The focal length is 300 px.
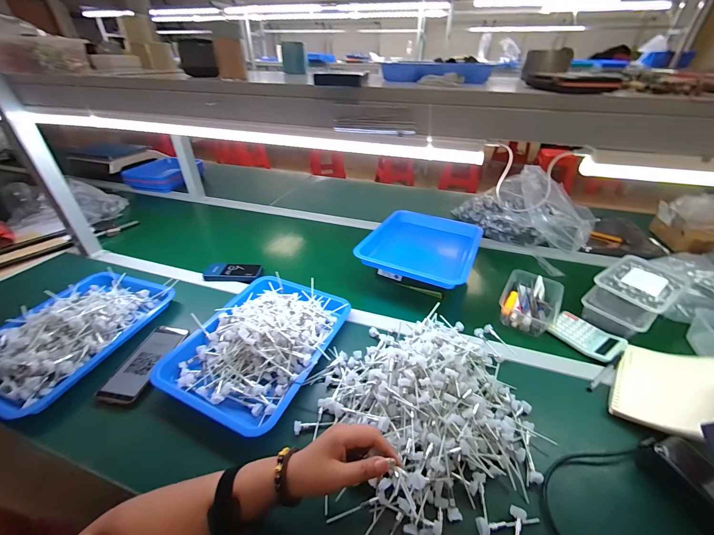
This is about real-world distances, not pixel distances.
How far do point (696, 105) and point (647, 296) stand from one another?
15.09 inches

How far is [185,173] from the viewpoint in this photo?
1.23 m

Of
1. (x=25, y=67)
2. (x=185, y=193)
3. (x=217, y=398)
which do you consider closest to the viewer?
(x=217, y=398)

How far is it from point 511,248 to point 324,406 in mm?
780

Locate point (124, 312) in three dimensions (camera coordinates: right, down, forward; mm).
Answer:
(-513, 100, 665)

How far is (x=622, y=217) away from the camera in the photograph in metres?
1.09

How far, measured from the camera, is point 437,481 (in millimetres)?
412

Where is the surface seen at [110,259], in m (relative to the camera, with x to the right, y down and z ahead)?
(-0.768, -0.026, 0.938)

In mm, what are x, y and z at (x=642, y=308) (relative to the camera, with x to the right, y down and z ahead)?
(558, 80, 589)

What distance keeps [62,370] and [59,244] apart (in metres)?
0.59

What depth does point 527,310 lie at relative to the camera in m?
0.70

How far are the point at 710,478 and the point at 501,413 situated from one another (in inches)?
10.19

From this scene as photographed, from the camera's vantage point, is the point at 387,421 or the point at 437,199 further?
the point at 437,199

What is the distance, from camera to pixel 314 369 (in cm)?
54.8

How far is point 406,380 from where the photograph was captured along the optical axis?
0.48 metres

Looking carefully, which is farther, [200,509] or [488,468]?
[488,468]

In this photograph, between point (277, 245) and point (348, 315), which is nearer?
point (348, 315)

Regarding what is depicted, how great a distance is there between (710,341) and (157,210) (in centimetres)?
168.1

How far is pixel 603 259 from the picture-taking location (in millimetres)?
799

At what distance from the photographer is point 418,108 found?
0.44 metres

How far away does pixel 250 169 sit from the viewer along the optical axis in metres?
1.72

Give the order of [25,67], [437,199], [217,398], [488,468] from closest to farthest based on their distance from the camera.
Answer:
[488,468]
[217,398]
[25,67]
[437,199]

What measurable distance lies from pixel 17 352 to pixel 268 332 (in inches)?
18.30
